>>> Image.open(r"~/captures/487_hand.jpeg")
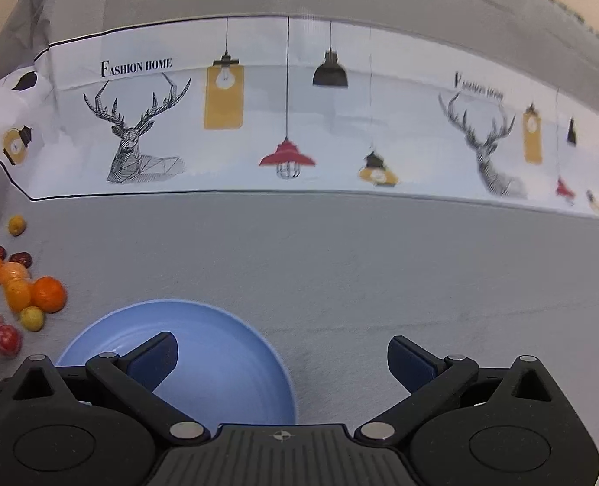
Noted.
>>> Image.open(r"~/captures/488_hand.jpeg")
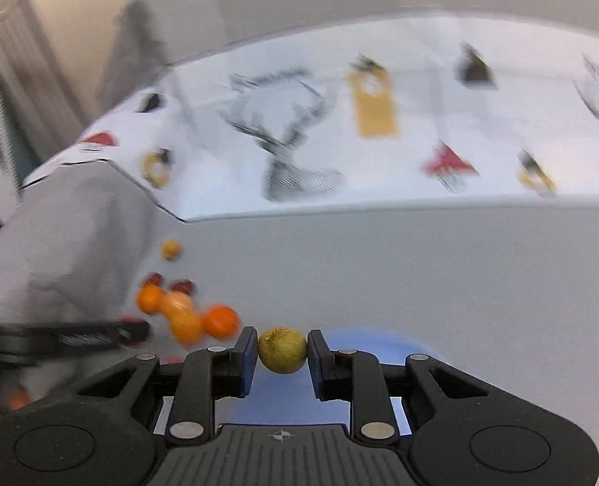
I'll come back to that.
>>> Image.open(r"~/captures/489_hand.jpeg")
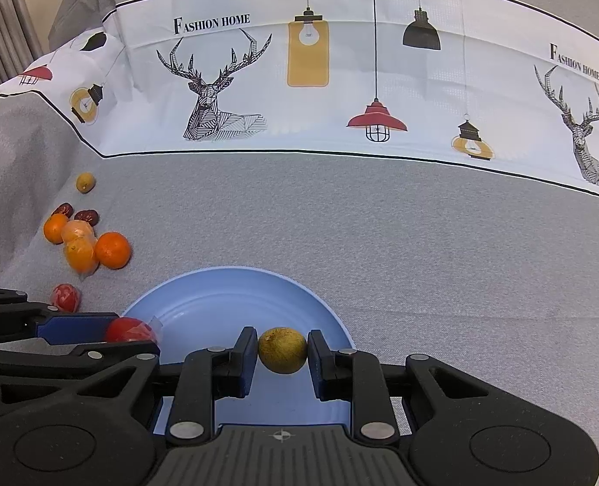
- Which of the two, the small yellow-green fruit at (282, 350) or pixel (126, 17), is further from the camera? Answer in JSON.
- {"answer": "pixel (126, 17)"}
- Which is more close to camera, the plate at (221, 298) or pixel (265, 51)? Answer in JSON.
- {"answer": "plate at (221, 298)"}
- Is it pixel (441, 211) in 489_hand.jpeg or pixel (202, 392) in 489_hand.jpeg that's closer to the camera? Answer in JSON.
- {"answer": "pixel (202, 392) in 489_hand.jpeg"}
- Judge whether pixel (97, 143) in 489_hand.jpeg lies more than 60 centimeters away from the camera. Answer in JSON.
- {"answer": false}
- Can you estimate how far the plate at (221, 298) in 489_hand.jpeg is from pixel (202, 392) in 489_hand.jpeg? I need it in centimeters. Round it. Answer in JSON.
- {"answer_cm": 19}
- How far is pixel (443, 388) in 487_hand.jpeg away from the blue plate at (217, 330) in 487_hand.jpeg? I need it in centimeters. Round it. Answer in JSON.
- {"answer_cm": 22}
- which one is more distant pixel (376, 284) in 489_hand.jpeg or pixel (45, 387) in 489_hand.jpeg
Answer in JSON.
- {"answer": "pixel (376, 284) in 489_hand.jpeg"}
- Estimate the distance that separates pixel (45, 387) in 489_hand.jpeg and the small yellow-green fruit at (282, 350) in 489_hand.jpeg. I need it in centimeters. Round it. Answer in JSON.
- {"answer_cm": 10}
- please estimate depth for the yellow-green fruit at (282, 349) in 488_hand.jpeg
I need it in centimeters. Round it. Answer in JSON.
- {"answer_cm": 13}
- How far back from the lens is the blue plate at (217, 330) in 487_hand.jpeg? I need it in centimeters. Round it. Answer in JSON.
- {"answer_cm": 26}
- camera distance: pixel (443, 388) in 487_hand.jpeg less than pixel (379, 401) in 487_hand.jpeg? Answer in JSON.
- {"answer": true}
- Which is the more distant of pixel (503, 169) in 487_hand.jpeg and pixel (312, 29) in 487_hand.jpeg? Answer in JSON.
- {"answer": "pixel (503, 169) in 487_hand.jpeg"}
